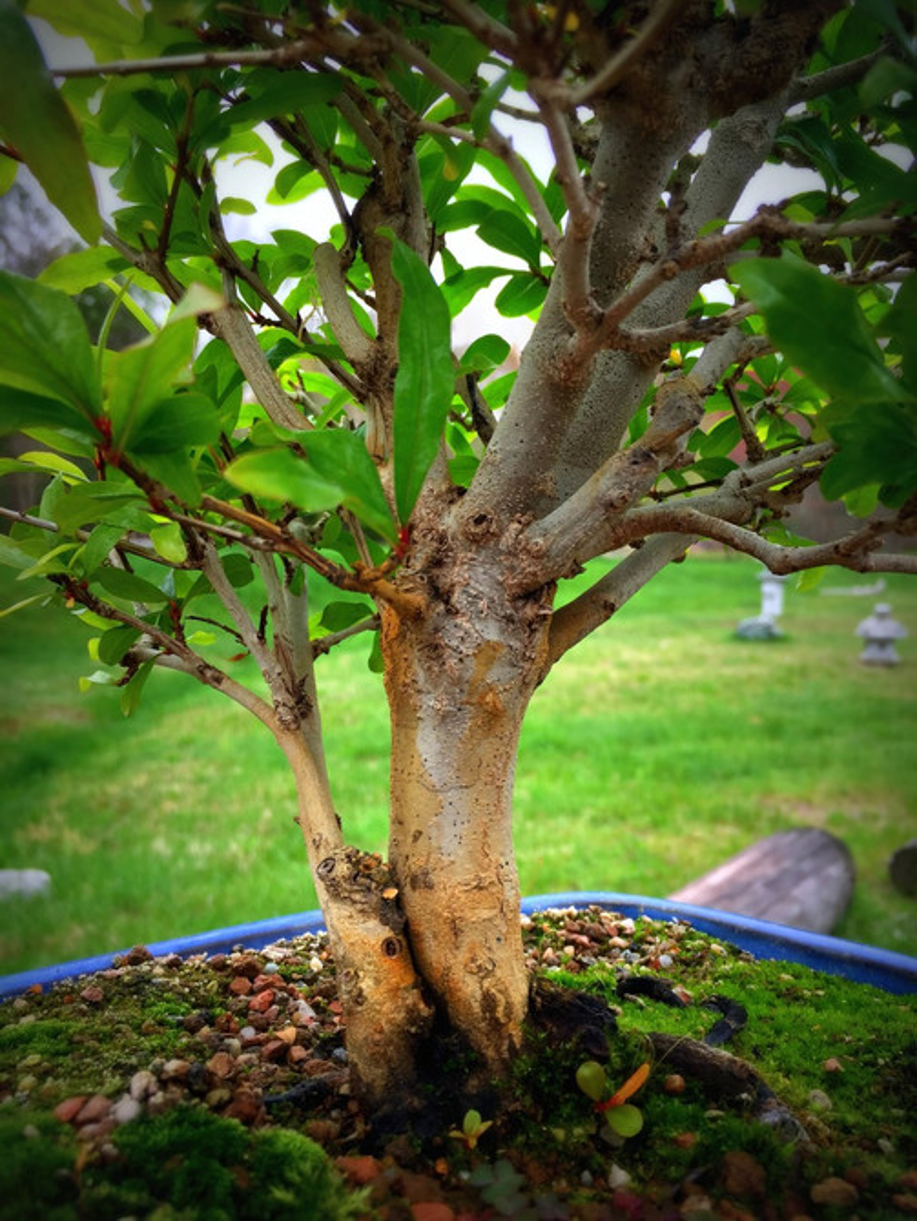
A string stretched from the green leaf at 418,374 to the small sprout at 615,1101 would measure 156 mm.
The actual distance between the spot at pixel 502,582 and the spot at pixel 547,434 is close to 34 mm.
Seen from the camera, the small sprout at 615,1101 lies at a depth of 253 mm.
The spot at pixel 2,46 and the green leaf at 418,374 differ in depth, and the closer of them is the spot at pixel 2,46.
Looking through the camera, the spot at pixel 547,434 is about 263 mm away.
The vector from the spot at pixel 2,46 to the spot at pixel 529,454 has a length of 127 mm.
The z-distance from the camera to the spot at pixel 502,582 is 262 mm.
